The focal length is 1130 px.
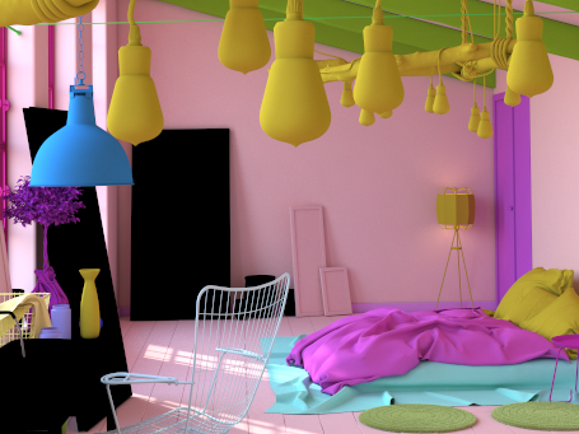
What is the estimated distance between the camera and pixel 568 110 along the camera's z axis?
10.5 m

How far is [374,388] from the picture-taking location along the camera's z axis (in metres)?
8.93

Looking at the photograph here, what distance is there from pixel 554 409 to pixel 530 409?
0.55ft

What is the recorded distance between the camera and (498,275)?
13.5 metres

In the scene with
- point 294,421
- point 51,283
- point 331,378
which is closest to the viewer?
point 51,283

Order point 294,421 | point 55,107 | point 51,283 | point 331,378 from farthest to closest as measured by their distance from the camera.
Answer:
1. point 55,107
2. point 331,378
3. point 294,421
4. point 51,283

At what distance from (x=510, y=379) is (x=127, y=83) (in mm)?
7401

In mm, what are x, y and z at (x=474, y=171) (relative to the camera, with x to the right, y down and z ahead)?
(2205, -552, 13513)

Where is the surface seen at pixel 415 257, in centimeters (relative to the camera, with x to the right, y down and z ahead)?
(150, 48, 1353)

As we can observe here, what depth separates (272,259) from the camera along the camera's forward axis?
1345cm

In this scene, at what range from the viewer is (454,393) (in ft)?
28.9

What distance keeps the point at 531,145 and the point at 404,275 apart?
253 cm

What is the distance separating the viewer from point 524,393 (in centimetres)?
854

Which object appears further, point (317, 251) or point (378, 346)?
point (317, 251)

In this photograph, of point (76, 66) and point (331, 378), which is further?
point (76, 66)

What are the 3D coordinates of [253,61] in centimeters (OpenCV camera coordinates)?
(-7, -29, 210)

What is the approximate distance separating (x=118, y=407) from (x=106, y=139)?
3353 millimetres

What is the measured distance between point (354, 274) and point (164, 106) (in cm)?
301

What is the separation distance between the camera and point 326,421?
793 cm

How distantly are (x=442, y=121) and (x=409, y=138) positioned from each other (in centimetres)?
44

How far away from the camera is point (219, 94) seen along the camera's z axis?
13333 millimetres

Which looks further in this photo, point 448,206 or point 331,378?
point 448,206

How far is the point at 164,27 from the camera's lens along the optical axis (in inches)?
522
